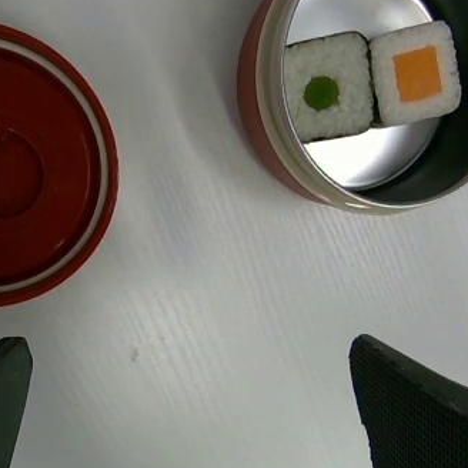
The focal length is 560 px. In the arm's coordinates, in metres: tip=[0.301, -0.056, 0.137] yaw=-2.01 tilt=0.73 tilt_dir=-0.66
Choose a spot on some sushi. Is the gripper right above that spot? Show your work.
Sushi: at (413, 60)
Spot straight below the gripper: (138, 279)
Gap right in the picture ≈ 0.118 m
Gap up in the picture ≈ 0.097 m
Picture right, in the arm's axes = (cos(yaw), sin(yaw)) = (cos(-2.01), sin(-2.01)) = (-0.425, -0.905)
Picture up, in the arm's axes = (-sin(yaw), cos(yaw)) = (0.905, -0.425)
Move = gap right × picture right + gap up × picture up = 0.118 × (-0.425, -0.905) + 0.097 × (0.905, -0.425) = (0.038, -0.148) m
Target = tip + move = (0.301, -0.056) + (0.038, -0.148) = (0.339, -0.204) m
Distance to move = √(0.038² + (-0.148)²) = 0.153 m
Lined up (within 0.02 m)? 0.153 ≥ 0.02, so no
